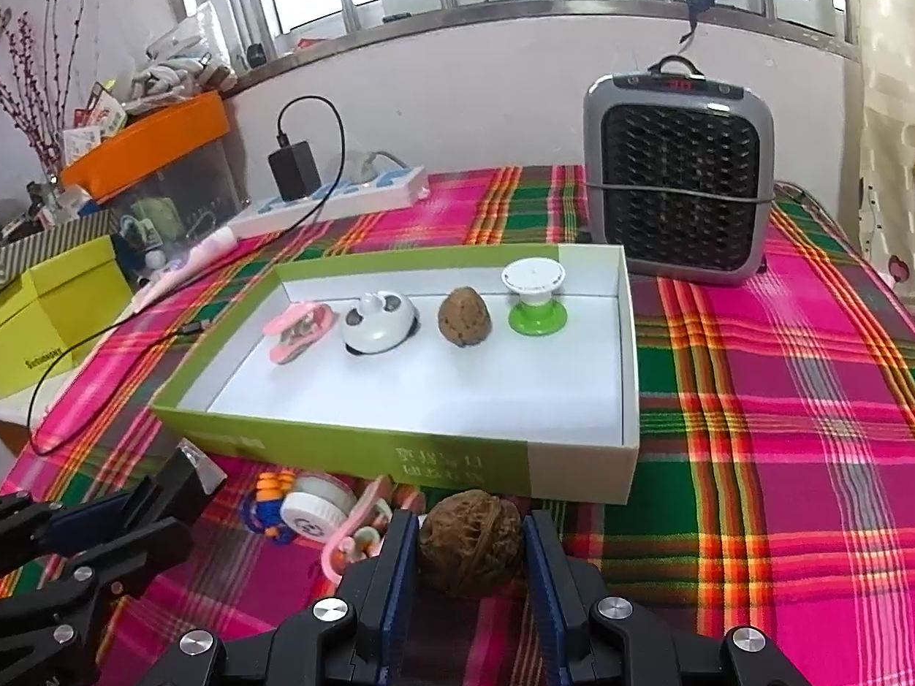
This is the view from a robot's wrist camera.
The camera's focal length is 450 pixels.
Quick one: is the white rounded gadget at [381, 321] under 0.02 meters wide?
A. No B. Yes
A
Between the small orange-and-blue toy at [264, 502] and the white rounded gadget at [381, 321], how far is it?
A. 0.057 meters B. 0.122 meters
B
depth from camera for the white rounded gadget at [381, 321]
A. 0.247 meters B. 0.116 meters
A
